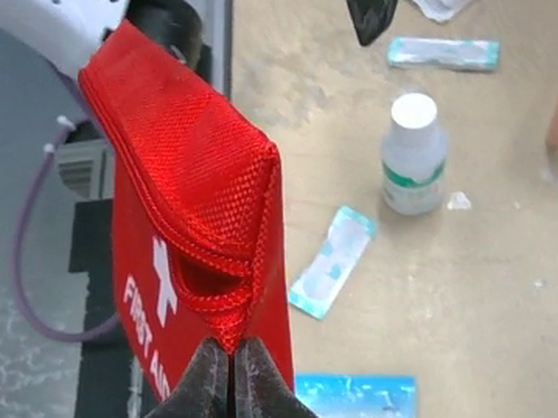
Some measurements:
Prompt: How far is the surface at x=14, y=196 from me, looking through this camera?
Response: Roughly 583 millimeters.

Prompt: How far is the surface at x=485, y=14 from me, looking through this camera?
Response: Roughly 605 millimeters.

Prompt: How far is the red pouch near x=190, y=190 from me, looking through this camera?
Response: Roughly 135 millimeters.

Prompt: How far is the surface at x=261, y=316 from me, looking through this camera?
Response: Roughly 142 millimeters.

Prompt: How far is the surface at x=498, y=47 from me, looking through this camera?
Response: Roughly 584 millimeters.

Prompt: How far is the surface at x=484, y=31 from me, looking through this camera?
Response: Roughly 596 millimeters.

